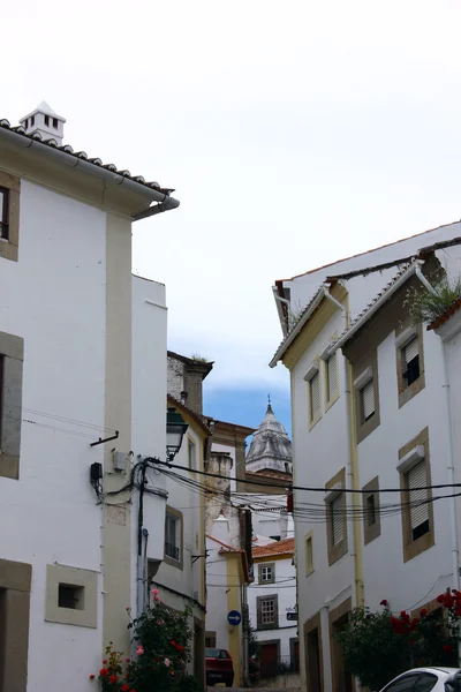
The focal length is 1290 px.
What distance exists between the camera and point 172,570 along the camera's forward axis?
31.2 metres

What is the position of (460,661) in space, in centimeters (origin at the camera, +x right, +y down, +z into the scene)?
(384, 526, 2156)

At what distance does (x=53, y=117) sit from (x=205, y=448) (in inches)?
664

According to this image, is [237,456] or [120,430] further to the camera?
[237,456]

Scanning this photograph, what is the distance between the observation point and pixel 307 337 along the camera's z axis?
106 feet

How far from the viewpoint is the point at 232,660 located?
4278 centimetres

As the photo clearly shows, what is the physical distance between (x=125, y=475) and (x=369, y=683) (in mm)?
6305

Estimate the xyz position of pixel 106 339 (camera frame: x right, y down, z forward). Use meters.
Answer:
(-2.05, -0.10, 21.38)

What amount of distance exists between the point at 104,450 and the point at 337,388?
10426mm

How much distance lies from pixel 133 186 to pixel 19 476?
553 centimetres

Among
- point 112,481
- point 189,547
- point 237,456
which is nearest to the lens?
point 112,481

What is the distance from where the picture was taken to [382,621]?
23797 millimetres

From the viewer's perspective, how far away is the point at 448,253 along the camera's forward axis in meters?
24.7

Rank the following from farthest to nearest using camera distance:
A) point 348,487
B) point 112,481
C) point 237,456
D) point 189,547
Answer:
point 237,456 > point 189,547 > point 348,487 > point 112,481

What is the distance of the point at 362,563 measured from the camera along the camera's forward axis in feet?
90.3

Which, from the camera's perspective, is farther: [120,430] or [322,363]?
[322,363]

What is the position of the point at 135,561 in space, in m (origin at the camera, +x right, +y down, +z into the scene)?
(-1.52, 3.44, 20.67)

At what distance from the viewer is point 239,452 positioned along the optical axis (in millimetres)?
68875

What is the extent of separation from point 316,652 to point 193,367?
49.8 ft

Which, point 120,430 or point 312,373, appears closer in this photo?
point 120,430

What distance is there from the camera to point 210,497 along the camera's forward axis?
5181cm

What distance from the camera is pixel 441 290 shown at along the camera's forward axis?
23.4 metres

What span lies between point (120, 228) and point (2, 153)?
2.67 meters
